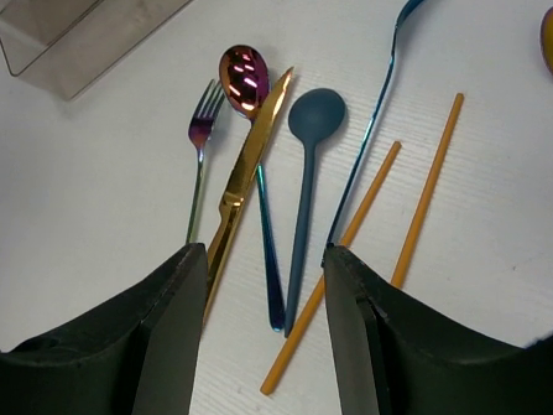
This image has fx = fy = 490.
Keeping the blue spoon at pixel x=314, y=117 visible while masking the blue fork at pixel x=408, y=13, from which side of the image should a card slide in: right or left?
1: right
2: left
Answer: 1
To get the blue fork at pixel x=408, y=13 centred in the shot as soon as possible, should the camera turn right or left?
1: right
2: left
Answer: 1
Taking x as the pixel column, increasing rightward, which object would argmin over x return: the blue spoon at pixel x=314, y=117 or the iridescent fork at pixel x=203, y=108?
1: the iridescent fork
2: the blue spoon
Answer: 1
